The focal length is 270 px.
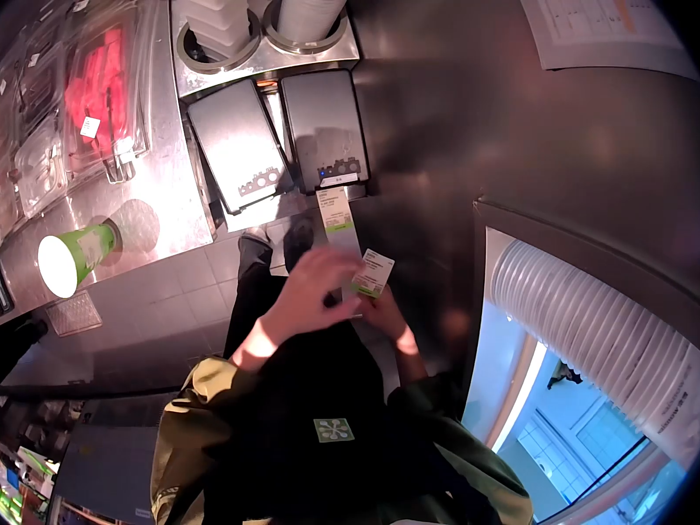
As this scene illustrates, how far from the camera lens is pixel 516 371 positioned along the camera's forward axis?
33.4 cm

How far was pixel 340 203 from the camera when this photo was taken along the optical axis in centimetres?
42.5

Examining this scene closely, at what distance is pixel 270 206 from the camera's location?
1.822 ft

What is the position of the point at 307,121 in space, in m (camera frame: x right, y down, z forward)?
(-0.059, -0.203, 0.348)

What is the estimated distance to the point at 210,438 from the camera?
0.707 ft

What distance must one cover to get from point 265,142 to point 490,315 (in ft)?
1.189

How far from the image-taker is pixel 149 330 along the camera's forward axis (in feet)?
3.730

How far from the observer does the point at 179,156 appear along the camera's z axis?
328 millimetres

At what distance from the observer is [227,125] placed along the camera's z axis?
0.315 meters

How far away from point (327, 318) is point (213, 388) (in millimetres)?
176

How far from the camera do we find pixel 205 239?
38.2cm

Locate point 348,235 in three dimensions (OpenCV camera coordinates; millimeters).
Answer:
(-2, -43, 424)

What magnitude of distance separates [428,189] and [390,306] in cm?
24.3

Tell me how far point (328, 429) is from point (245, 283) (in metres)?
0.615

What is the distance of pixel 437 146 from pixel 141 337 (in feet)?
5.255

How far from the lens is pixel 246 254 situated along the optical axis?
931 mm

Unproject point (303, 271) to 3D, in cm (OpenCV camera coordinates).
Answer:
(-5.7, 1.1, 32.7)
